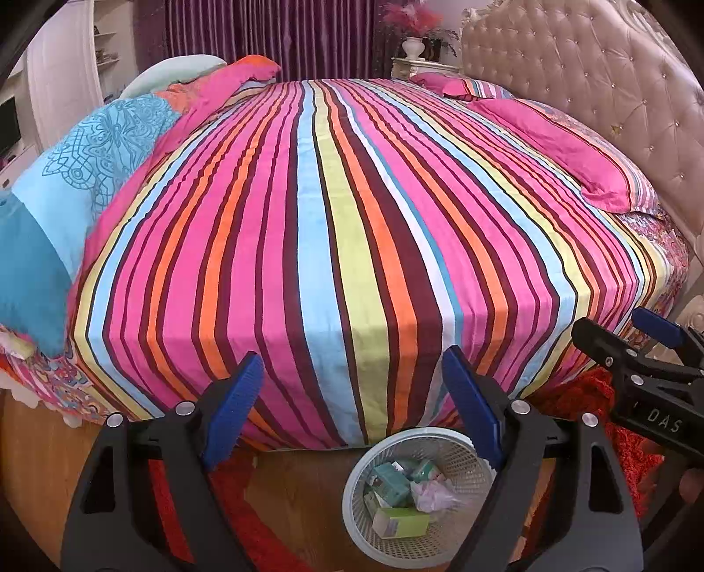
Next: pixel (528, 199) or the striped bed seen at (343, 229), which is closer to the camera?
the striped bed seen at (343, 229)
